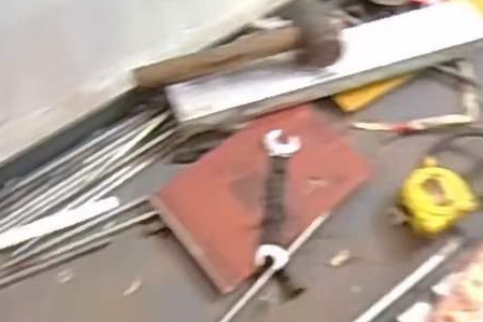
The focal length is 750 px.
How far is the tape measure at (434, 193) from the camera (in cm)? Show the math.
Opposite edges: (407, 222), (465, 180)
Real size ≈ 7.8 cm
Size in the image = √((465 − 407)² + (222 − 180)²) = 72 px
Distance from the camera = focal length × real size ÷ size in the image = 750 × 7.8 ÷ 72 = 81.2 cm
